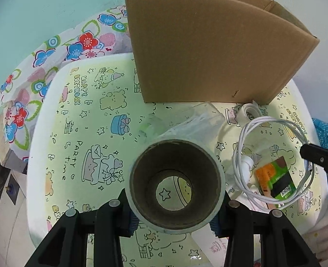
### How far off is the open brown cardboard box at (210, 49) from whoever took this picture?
13 cm

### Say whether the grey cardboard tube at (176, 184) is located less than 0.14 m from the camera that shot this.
no

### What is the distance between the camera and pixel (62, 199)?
17 cm

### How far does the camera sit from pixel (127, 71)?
25 cm

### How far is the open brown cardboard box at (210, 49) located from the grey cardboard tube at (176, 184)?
17 cm

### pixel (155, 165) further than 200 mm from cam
no

